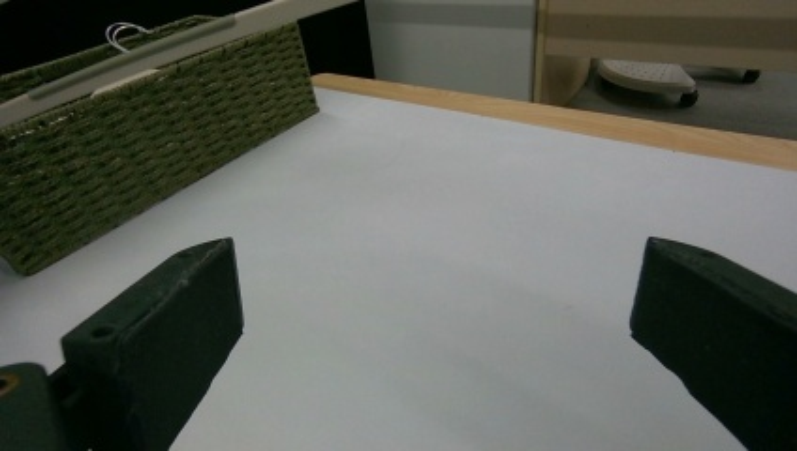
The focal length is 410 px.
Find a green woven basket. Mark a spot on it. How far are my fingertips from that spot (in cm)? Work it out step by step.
Where the fingertips would meet: pixel (430, 249), depth ≈ 11.2 cm
Green woven basket: pixel (106, 155), depth ≈ 38.4 cm
Ahead = object depth - fingertip depth = 38.4 - 11.2 = 27.2 cm
Right of the fingertips ≈ -28.5 cm
Down from the fingertips ≈ -7.3 cm
Straight-line distance = sqrt(ahead^2 + right^2 + down^2) = sqrt(27.2^2 + (-28.5)^2 + (-7.3)^2) = 40.1 cm
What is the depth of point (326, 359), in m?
0.256
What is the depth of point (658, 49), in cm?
122.6
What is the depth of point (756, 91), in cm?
162.1
